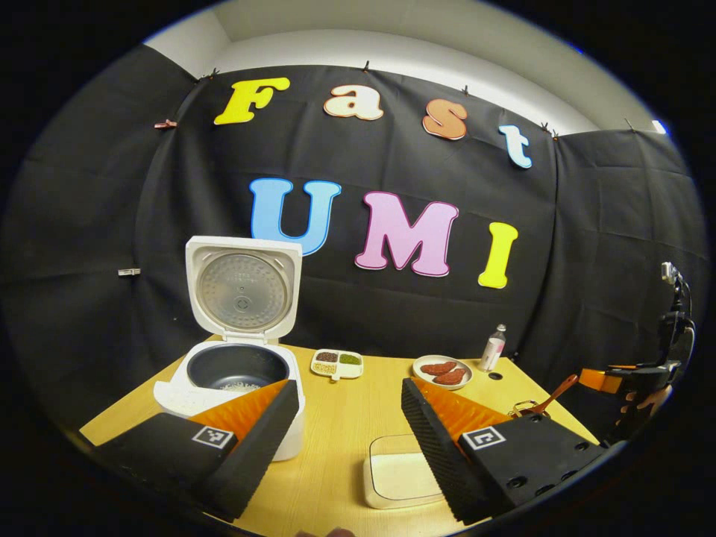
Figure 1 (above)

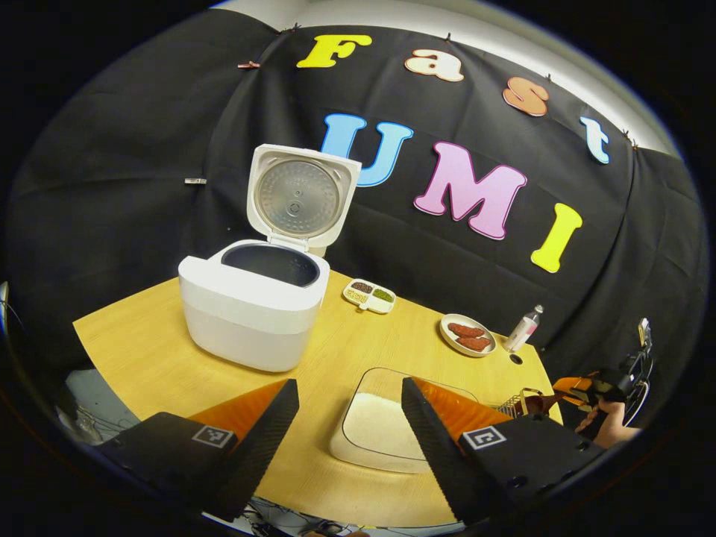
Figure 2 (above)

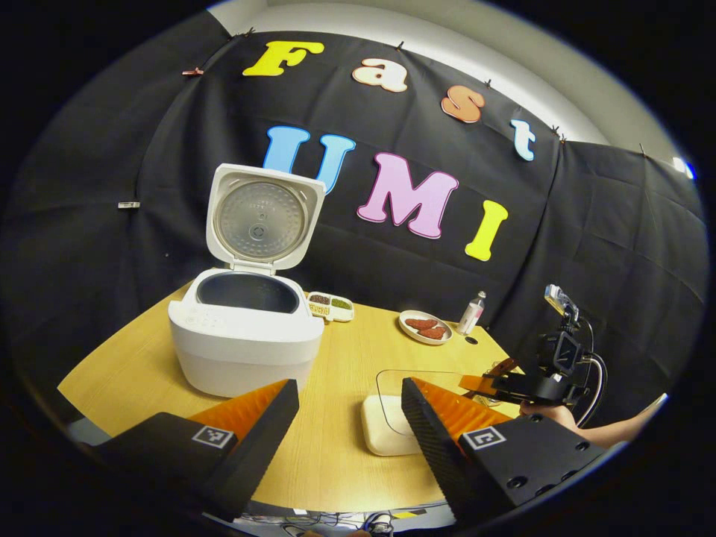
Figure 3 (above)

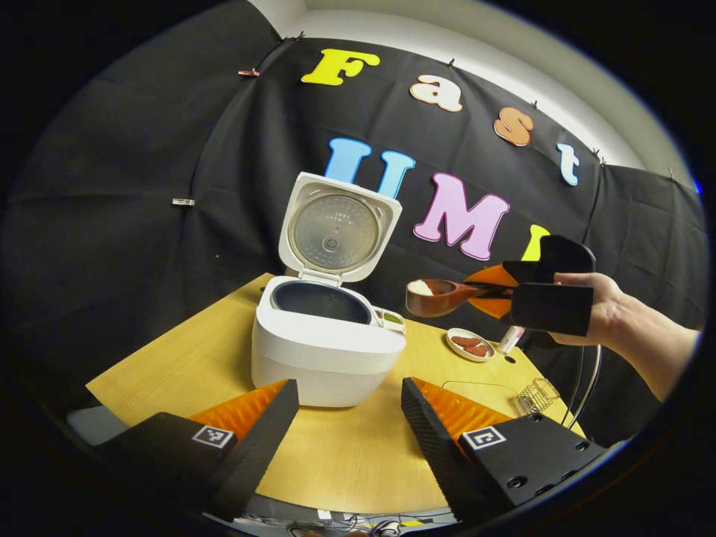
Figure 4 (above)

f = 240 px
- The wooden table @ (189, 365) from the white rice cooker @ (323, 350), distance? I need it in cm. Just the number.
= 27.0
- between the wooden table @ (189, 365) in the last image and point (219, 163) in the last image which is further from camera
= point (219, 163) in the last image
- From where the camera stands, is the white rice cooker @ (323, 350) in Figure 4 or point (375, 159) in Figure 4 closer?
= white rice cooker @ (323, 350) in Figure 4
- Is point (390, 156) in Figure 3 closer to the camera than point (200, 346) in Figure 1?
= no
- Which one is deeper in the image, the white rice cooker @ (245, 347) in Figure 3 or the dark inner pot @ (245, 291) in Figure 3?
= dark inner pot
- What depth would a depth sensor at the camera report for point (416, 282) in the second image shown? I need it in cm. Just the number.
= 85.8
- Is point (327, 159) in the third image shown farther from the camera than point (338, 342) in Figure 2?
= yes
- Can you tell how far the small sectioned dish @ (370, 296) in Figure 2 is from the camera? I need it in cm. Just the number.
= 73.5
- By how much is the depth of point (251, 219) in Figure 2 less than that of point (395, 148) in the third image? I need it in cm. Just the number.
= 24.6
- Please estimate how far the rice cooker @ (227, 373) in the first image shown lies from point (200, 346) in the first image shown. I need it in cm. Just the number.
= 9.3
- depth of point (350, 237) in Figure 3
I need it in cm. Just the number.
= 85.9
